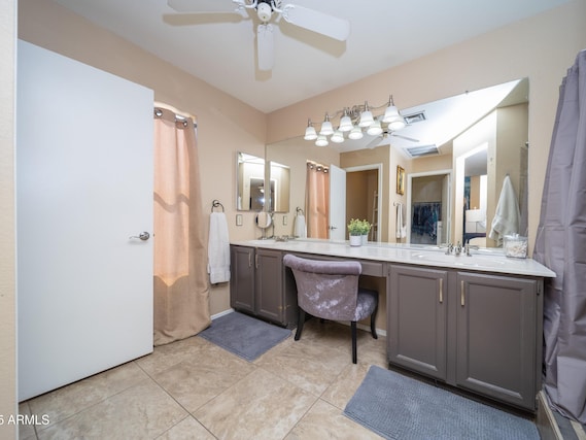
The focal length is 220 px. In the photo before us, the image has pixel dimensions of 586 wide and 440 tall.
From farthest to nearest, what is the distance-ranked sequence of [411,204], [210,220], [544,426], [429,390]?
[210,220] > [411,204] > [429,390] > [544,426]

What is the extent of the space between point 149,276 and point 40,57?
59.7 inches

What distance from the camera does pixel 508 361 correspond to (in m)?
1.14

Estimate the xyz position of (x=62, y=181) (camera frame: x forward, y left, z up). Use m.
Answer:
(1.49, 1.44, 0.24)

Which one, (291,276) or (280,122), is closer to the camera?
(291,276)

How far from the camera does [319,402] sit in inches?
51.8

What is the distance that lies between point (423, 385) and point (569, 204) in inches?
51.8

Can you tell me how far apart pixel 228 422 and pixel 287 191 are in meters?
2.20

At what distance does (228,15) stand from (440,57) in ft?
5.42

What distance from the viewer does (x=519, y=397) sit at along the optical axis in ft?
3.66

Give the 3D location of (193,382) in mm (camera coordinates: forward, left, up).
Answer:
(1515, 648, -1072)

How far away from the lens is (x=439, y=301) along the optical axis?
1.33m

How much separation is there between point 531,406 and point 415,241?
3.86 feet

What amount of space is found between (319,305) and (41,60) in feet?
7.75

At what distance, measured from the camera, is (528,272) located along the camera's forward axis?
1.08 metres

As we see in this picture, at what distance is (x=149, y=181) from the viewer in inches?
71.9

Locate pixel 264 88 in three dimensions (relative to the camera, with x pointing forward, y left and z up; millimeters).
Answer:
(2418, 294, 1413)

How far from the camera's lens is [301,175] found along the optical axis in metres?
2.76

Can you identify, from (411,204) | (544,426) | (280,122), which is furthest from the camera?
(280,122)

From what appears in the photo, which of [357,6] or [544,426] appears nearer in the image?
[544,426]

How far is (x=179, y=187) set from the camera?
2.13 m

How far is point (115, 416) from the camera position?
4.19ft

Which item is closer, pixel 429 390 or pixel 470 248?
pixel 429 390
